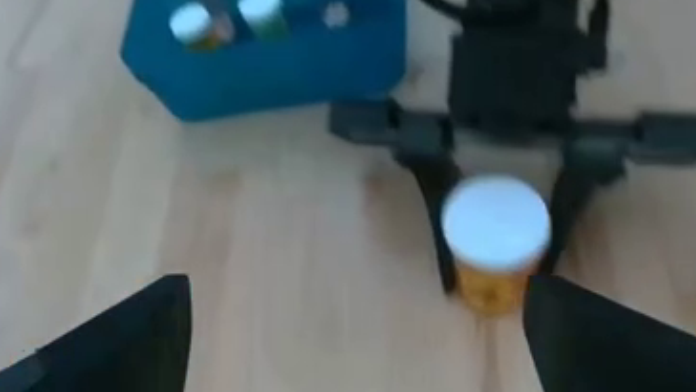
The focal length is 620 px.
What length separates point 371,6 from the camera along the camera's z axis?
454 millimetres

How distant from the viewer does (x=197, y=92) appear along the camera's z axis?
40.2cm

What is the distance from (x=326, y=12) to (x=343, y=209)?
17.1 centimetres

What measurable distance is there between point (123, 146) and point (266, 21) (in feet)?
0.458

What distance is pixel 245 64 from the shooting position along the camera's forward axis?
0.382m

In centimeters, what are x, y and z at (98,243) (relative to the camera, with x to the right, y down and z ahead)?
(-16.2, 3.1, 39.1)

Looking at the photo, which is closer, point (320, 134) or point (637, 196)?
point (637, 196)

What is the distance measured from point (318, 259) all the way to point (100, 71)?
259mm

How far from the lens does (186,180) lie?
0.406 meters

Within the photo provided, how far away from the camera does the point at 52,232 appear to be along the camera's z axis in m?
0.403

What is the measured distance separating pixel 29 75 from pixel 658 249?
475 millimetres

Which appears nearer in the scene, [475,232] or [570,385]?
[570,385]

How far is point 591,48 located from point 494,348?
0.483 ft

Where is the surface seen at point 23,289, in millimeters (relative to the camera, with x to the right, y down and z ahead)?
(-208, 60, 382)

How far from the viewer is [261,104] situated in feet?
1.370

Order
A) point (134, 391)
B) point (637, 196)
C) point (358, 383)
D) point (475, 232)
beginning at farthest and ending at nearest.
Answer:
1. point (637, 196)
2. point (358, 383)
3. point (475, 232)
4. point (134, 391)

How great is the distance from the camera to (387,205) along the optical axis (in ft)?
1.205

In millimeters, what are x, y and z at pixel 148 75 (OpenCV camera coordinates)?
(-128, -77, 387)

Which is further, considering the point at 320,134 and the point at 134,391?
the point at 320,134

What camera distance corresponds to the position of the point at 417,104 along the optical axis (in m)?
0.404

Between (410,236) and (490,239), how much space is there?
8.5 centimetres

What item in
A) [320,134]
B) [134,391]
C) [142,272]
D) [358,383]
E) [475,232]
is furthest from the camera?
[320,134]

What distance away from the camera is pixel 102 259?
1.259 ft
